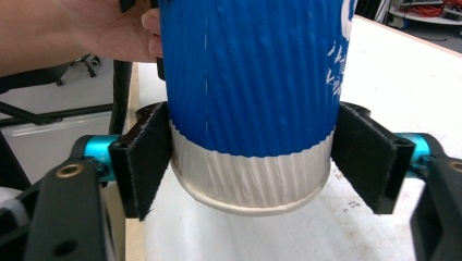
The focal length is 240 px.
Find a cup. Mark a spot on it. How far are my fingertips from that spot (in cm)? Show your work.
Where the fingertips would meet: pixel (249, 143), depth ≈ 11.2 cm
Cup: pixel (251, 98), depth ≈ 7.3 cm
Ahead = object depth − fingertip depth = 7.3 − 11.2 = -3.9 cm
Right of the fingertips ≈ -0.3 cm
Down from the fingertips ≈ -1.6 cm
Total distance = √(ahead² + right² + down²) = √((-3.9)² + (-0.3)² + (-1.6)²) = 4.2 cm
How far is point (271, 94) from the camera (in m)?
0.073
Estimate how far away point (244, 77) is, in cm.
7.0
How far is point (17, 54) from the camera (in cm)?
20.7
